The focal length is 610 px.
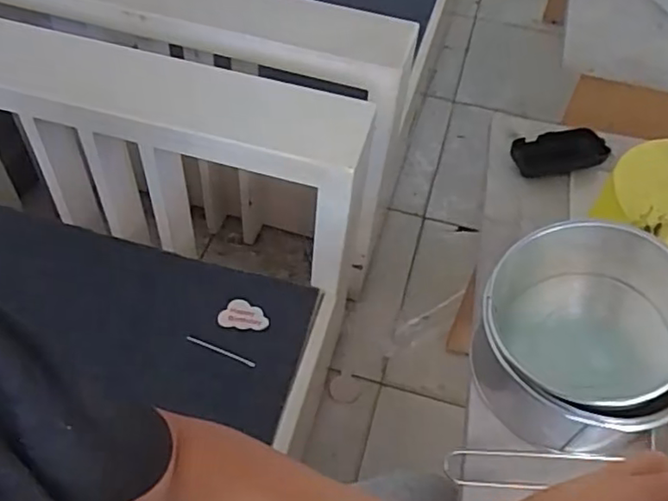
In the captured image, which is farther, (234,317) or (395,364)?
(395,364)

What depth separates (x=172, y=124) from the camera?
666mm

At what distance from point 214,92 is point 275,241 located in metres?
0.56

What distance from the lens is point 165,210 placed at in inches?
31.33

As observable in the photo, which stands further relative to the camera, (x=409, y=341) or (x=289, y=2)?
(x=409, y=341)

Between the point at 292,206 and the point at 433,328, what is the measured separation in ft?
1.16

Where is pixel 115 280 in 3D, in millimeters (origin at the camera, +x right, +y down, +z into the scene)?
(-299, 41, 834)

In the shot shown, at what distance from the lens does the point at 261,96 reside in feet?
2.31

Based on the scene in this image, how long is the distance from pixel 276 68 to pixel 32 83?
0.29m

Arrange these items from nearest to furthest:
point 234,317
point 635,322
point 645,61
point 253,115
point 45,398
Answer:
1. point 45,398
2. point 635,322
3. point 253,115
4. point 234,317
5. point 645,61

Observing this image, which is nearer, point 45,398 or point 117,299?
point 45,398

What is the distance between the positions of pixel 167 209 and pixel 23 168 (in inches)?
18.53

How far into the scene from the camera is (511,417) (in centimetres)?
54.3

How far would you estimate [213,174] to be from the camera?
3.834 feet

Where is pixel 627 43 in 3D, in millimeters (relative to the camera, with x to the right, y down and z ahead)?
(430, -302, 902)

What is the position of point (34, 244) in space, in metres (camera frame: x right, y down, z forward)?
(-0.416, -0.008, 0.844)

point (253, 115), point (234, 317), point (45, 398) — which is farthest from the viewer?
point (234, 317)

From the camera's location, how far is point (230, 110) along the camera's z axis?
68.5 cm

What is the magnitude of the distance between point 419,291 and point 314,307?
395 millimetres

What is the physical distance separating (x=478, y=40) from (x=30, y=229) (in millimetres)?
1464

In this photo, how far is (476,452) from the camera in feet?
1.66

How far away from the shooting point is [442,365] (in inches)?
42.49

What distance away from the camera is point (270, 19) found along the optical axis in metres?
0.88
